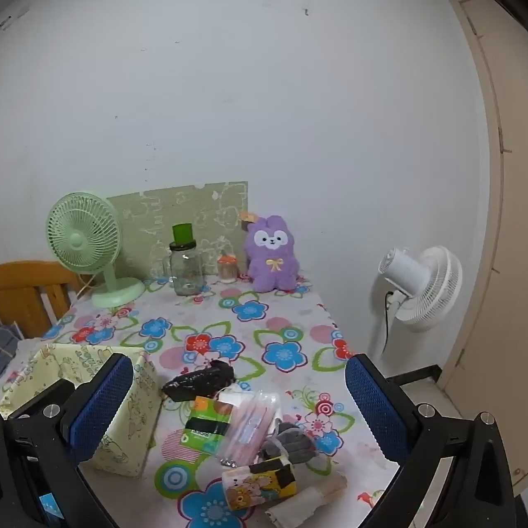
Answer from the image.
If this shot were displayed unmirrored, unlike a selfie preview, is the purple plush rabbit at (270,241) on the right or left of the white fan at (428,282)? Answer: Left.
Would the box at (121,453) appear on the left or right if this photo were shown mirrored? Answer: Right.
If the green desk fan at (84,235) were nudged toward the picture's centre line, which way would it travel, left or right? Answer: Right.
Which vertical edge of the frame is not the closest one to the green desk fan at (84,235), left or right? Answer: Right.
